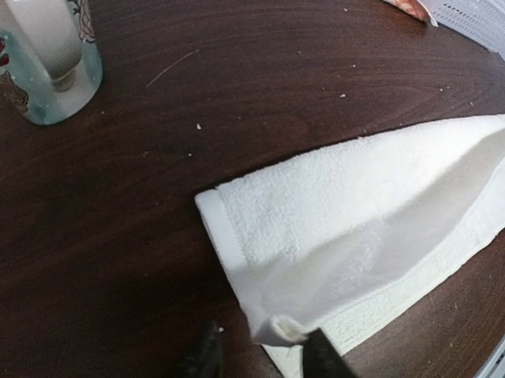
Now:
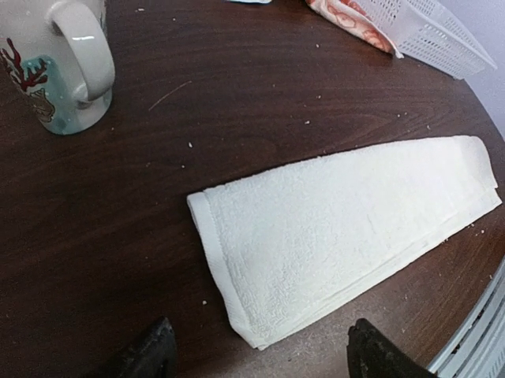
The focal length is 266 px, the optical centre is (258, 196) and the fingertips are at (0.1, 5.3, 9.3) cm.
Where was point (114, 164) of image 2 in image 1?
[104, 157]
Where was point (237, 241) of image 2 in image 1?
[265, 251]
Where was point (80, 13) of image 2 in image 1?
out of view
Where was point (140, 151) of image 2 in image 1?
[135, 138]
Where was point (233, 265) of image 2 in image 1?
[260, 284]
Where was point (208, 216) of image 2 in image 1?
[225, 223]
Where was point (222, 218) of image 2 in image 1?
[244, 224]
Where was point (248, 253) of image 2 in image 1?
[282, 264]
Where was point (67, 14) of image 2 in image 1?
out of view
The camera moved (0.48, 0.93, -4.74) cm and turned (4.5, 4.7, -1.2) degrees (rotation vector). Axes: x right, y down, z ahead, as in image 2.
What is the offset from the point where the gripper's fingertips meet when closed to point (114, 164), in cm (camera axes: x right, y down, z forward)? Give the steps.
In image 1: (104, 157)
Lens distortion: noticeable, but triangulation still works here
Without the rotation = (104, 157) rotated by (-4.5, -4.7, 1.2) degrees = (76, 173)
Shift in x = 76 - 114 = -38 px
Pixels from centre = 76 - 258 = -182 px
Depth = (focal length · move right - pixels from centre · move ahead) / shift = (266 · 0.48 - (-182) · (-4.74)) / (-38) = (127.68 - 862.68) / (-38) = -735 / (-38) = 19.3 cm
Right of the camera ≈ -11.8 cm
Down from the camera ≈ -2.6 cm
Offset = (right, down, depth) - fingertips = (-11.8, -2.6, 19.3) - (0.1, 5.3, 9.3) = (-11.9, -7.9, 10.0) cm
Would the fingertips close on that exact spot? no
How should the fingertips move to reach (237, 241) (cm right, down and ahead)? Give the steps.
In image 1: (265, 251)
Lens distortion: small
Without the rotation = (265, 251) rotated by (-4.5, -4.7, 1.2) degrees = (242, 273)
Shift in y = 273 - 241 = 32 px
Pixels from centre = 273 - 196 = 77 px
Depth = (focal length · move down - pixels from centre · move ahead) / shift = (266 · 0.93 - 77 · (-4.74)) / 32 = (247.38 - (-364.98)) / 32 = 612.36 / 32 = 19.1 cm
Right of the camera = (x - centre x) · depth / focal length = (237 - 258) · 19.1 / 266 = -1.5 cm
Down from the camera = (y - centre y) · depth / focal length = (241 - 196) · 19.1 / 266 = 3.2 cm
Offset = (right, down, depth) - fingertips = (-1.5, 3.2, 19.1) - (0.1, 5.3, 9.3) = (-1.6, -2.1, 9.8) cm
Would the fingertips close on that exact spot? no
